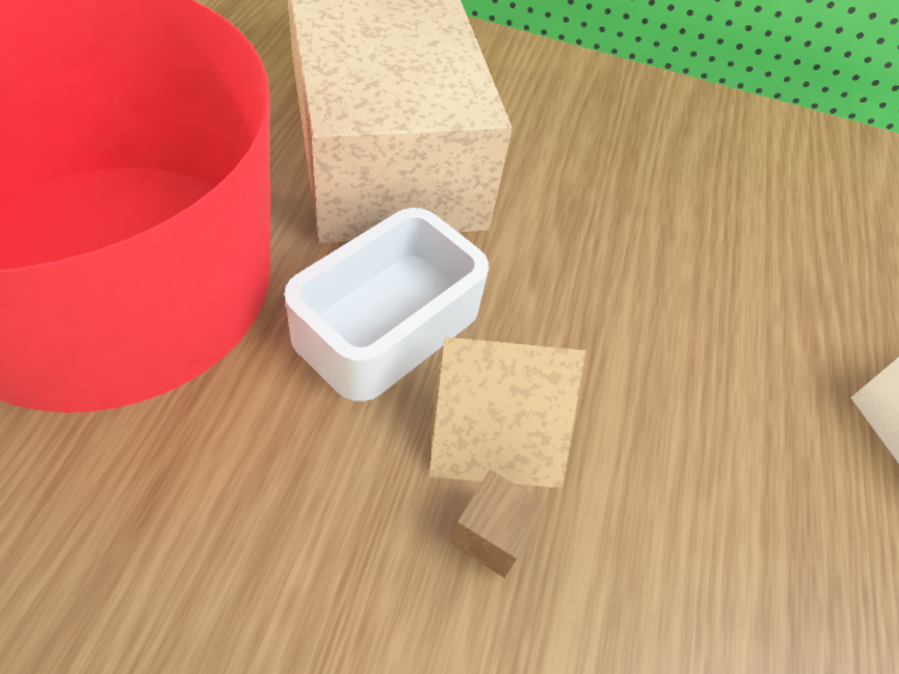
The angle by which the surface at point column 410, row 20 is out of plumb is 90°.
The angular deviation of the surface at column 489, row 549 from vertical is 1°.
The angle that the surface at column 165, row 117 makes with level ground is 84°.
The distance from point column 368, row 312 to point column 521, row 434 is 0.098 m.
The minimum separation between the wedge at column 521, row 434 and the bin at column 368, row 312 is 0.018 m.
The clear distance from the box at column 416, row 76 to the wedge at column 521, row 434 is 0.101 m.
